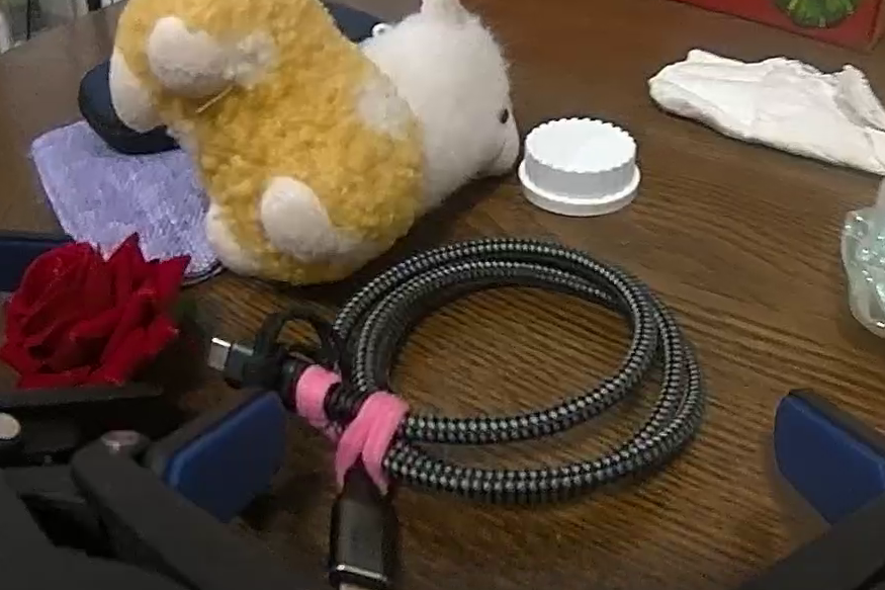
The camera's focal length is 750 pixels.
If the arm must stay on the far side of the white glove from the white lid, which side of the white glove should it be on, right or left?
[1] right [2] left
1

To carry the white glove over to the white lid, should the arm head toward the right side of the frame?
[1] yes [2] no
2

